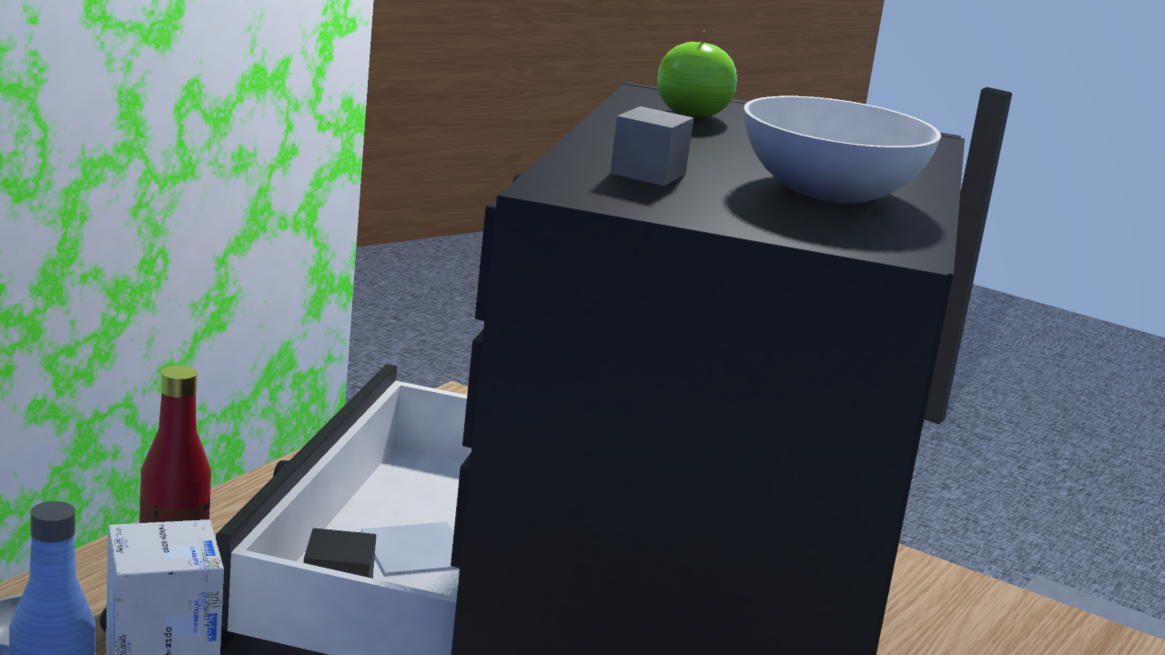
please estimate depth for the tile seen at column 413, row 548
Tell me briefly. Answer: About 4.7 feet.
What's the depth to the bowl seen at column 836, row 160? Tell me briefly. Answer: The bowl seen at column 836, row 160 sits about 3.7 feet away.
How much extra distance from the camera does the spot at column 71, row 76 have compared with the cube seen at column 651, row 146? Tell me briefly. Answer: Just about 1.6 feet.
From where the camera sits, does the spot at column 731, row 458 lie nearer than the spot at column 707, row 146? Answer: Yes.
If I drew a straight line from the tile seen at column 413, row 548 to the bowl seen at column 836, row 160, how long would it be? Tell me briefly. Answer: My estimate is 1.7 feet.
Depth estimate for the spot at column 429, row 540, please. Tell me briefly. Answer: 4.7 feet from the camera.
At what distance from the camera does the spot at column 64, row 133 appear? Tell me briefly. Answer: It's roughly 5.5 feet from the lens.
